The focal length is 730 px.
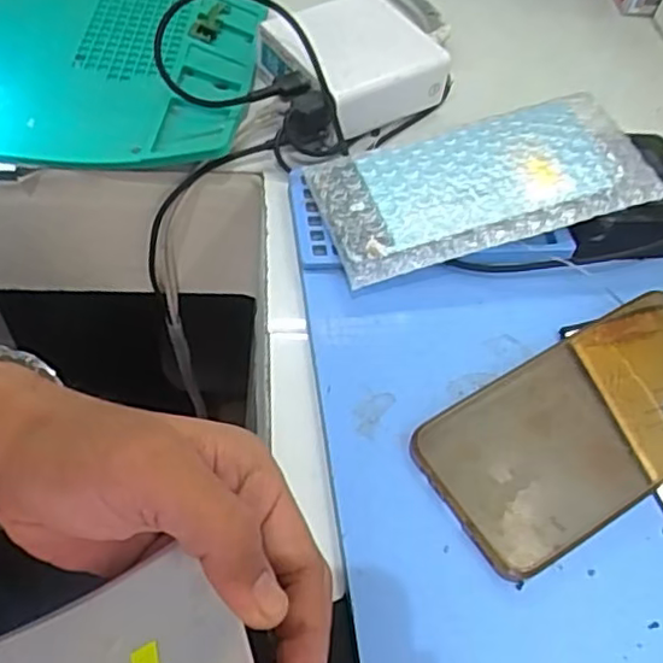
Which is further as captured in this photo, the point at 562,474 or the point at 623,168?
the point at 623,168

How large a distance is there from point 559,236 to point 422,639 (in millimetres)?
223

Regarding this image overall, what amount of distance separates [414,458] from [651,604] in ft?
0.375

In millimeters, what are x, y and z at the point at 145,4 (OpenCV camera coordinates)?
(-130, -228, 505)

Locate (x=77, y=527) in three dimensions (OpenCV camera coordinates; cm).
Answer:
(-8.1, 6.3, 23.0)

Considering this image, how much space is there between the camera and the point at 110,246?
0.466 m

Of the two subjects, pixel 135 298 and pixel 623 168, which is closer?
pixel 623 168

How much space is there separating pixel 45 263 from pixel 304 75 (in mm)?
209

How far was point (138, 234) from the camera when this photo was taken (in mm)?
455

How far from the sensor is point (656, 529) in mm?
322

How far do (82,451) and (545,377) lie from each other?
0.220 metres

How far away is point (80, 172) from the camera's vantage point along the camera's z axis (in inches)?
16.26

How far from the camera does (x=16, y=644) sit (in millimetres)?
267

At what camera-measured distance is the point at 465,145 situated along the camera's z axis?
39.8 cm

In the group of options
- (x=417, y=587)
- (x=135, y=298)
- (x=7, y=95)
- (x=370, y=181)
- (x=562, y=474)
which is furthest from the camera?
(x=135, y=298)

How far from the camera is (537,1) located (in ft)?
1.955

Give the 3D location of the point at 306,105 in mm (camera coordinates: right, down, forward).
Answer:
(-14, -128, 413)

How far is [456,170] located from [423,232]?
0.142ft

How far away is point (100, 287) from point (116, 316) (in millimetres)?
27

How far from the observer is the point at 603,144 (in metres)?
0.398

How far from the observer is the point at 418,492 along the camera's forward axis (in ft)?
1.034

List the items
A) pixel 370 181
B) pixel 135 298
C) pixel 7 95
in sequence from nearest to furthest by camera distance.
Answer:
pixel 370 181 → pixel 7 95 → pixel 135 298
